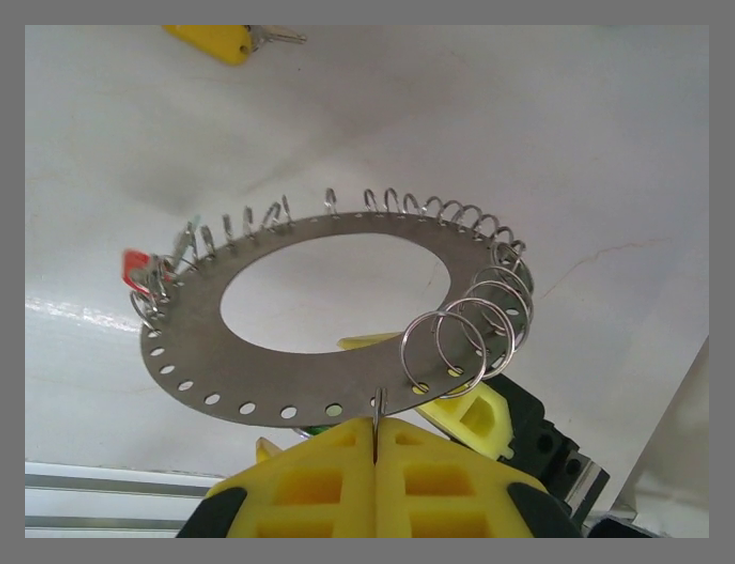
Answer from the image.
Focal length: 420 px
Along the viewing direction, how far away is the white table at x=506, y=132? Estimated at 32.3 centimetres.
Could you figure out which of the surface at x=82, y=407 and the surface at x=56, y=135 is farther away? The surface at x=82, y=407 is the farther one.
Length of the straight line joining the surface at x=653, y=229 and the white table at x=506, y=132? I'd say 23.1 centimetres.
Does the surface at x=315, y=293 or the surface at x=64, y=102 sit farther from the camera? It's the surface at x=315, y=293.
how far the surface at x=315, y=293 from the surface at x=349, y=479 Around 23.5 centimetres, point to point.
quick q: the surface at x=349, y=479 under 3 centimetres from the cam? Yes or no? no
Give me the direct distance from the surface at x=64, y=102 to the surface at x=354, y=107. They're about 15.8 centimetres apart.
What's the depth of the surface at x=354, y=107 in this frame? Roughly 27.0 centimetres.
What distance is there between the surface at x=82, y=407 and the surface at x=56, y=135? ~15.9 centimetres
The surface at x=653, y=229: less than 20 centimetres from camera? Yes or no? no
